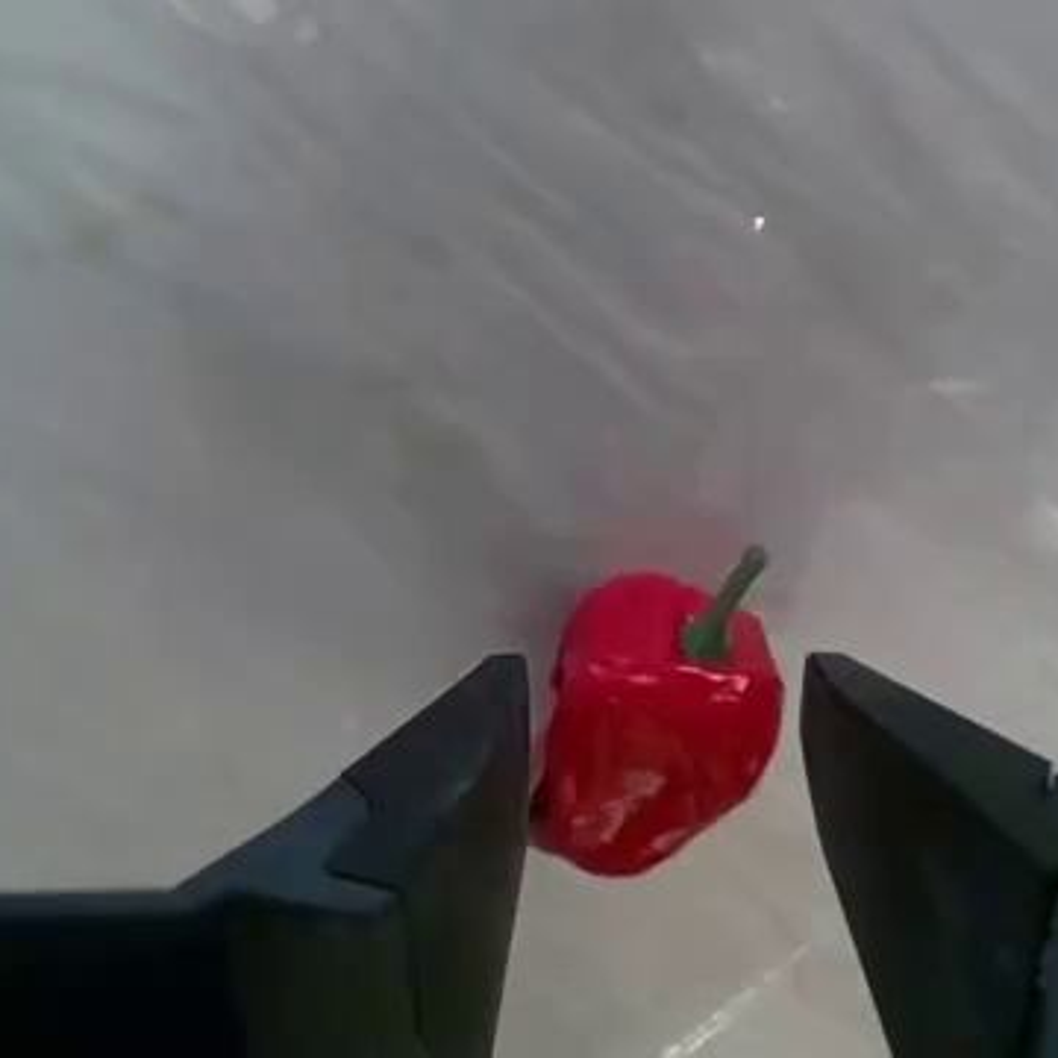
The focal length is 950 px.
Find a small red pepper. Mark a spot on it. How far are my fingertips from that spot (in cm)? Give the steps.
Where the fingertips would meet: at (686, 692), depth ≈ 10.9 cm
Small red pepper: at (650, 721), depth ≈ 9.4 cm
Ahead = object depth - fingertip depth = 9.4 - 10.9 = -1.5 cm
Right of the fingertips ≈ -0.5 cm
Down from the fingertips ≈ 0.0 cm
Distance = sqrt(ahead^2 + right^2 + down^2) = sqrt((-1.5)^2 + (-0.5)^2 + 0.0^2) = 1.6 cm
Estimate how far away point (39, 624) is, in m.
0.116
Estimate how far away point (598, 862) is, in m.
0.100
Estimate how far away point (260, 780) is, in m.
0.127
